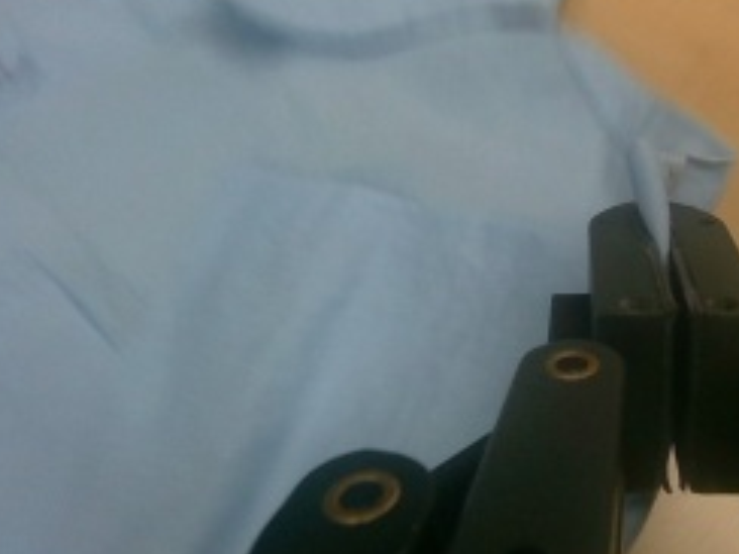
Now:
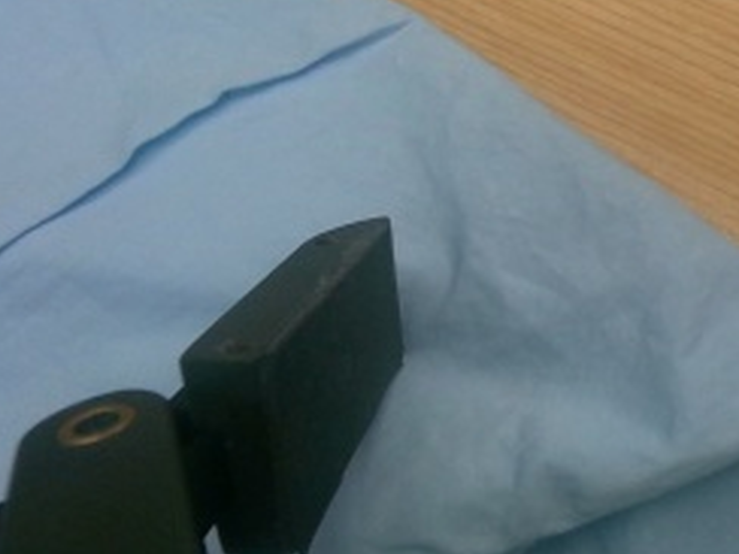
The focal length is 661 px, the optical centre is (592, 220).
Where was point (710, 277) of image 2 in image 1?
hidden
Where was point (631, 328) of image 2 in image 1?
hidden
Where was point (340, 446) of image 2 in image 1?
on the gripper
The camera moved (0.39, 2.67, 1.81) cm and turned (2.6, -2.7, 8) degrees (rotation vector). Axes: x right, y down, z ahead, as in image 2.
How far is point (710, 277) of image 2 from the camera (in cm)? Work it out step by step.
Same point in image 1: hidden, so can't triangulate
Estimated depth ≈ 9.2 cm
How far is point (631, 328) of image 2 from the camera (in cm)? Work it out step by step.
Same point in image 1: hidden, so can't triangulate
Estimated depth ≈ 9.0 cm
